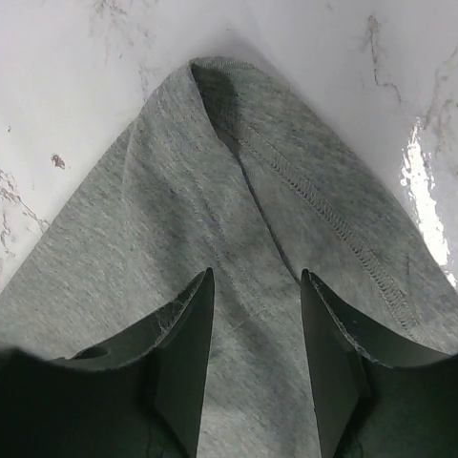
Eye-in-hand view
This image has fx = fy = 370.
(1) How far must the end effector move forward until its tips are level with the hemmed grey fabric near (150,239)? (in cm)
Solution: 1.8 cm
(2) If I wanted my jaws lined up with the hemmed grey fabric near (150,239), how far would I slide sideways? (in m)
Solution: left: 0.045 m
